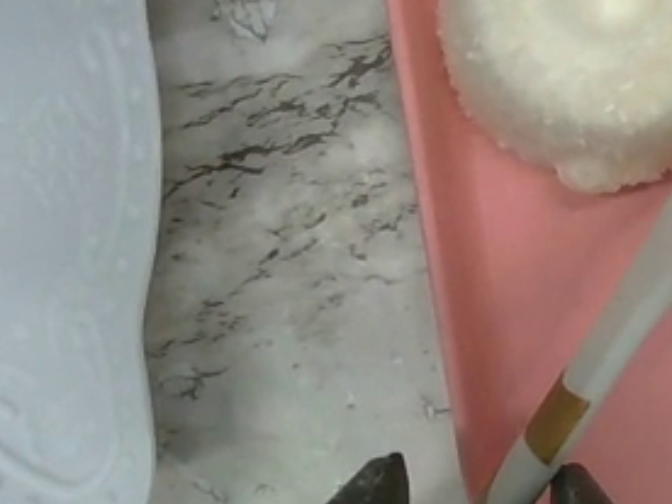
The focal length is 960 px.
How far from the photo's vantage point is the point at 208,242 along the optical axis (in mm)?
187

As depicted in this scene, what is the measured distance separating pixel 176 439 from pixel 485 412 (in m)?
0.06

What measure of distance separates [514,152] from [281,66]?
47 mm

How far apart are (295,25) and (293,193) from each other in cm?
3.0

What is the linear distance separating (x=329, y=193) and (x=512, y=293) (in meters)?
0.04

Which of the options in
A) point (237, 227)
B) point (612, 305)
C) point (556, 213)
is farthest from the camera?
point (237, 227)

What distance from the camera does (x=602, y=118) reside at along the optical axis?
0.14m

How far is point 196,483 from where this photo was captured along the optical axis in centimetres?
19.0

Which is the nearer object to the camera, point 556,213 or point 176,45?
point 556,213

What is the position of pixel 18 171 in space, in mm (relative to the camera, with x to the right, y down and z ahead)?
(-57, -14, 190)

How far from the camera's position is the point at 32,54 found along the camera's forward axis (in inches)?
7.39

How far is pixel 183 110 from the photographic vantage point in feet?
0.61

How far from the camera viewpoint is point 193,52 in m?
0.19

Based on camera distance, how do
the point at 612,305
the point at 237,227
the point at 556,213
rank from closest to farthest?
the point at 612,305
the point at 556,213
the point at 237,227

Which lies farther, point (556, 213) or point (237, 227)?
point (237, 227)

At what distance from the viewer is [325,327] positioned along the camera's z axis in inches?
7.15

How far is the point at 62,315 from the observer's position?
18.4cm

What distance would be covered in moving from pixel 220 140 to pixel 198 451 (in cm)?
5.9

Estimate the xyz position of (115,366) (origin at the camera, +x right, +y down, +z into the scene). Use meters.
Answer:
(-0.038, 0.020, 0.174)

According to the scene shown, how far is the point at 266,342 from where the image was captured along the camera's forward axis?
0.607 ft

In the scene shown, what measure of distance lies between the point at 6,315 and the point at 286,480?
6.0cm

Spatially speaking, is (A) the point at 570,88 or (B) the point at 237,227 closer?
(A) the point at 570,88

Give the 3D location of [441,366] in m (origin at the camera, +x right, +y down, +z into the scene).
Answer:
(0.020, 0.021, 0.176)
